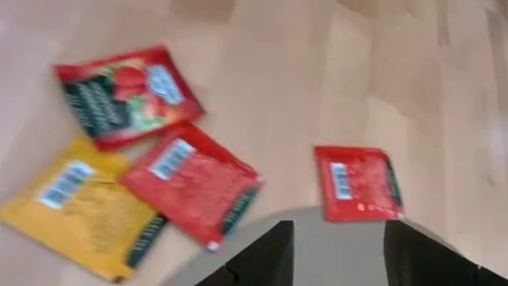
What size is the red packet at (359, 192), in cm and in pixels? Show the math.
Real size ≈ 6.3 cm
Edge pixels: (357, 148), (361, 220)
Size in the image = √((361 − 357)² + (220 − 148)²) = 72 px
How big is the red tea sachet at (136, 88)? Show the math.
Real size ≈ 7.3 cm
Edge pixels: (74, 111), (179, 74)
Size in the image = √((179 − 74)² + (111 − 74)²) = 111 px
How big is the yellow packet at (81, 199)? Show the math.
Real size ≈ 7.2 cm
Edge pixels: (39, 176), (154, 239)
Size in the image = √((154 − 39)² + (239 − 176)²) = 131 px
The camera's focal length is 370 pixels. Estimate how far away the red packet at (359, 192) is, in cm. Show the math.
Distance from the camera = focal length × real size ÷ size in the image = 370 × 6.3 ÷ 72 = 32.4 cm
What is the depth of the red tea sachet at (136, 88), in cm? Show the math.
Distance from the camera = focal length × real size ÷ size in the image = 370 × 7.3 ÷ 111 = 24.3 cm
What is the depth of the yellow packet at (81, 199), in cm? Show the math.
Distance from the camera = focal length × real size ÷ size in the image = 370 × 7.2 ÷ 131 = 20.3 cm
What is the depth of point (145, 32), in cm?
27.0
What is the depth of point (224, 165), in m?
0.26
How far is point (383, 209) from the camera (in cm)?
30.5
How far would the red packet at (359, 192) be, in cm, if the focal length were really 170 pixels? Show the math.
Distance from the camera = focal length × real size ÷ size in the image = 170 × 6.3 ÷ 72 = 14.9 cm
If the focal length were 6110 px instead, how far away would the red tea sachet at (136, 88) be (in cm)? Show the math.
Distance from the camera = focal length × real size ÷ size in the image = 6110 × 7.3 ÷ 111 = 401.8 cm
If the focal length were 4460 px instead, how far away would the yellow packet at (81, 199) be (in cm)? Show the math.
Distance from the camera = focal length × real size ÷ size in the image = 4460 × 7.2 ÷ 131 = 245.1 cm
